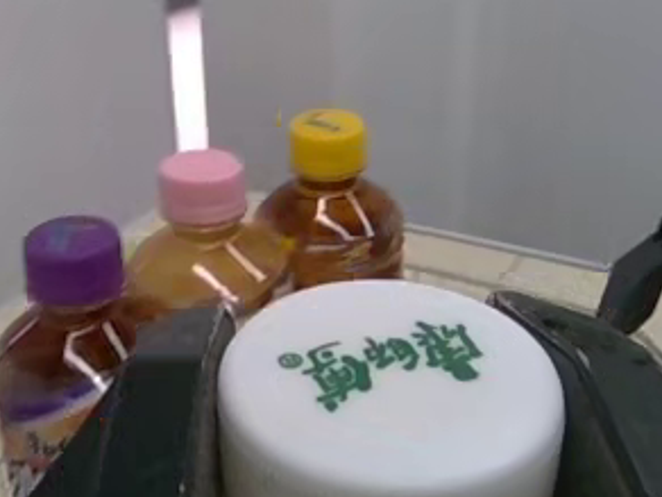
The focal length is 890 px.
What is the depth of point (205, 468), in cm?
7.3
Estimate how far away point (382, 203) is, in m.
0.37
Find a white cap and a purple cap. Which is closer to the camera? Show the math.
White cap: pixel (388, 407), depth ≈ 7.6 cm
Purple cap: pixel (71, 253), depth ≈ 26.7 cm
Depths: 7.6 < 26.7
Closer to the camera: white cap
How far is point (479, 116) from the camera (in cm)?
104.2
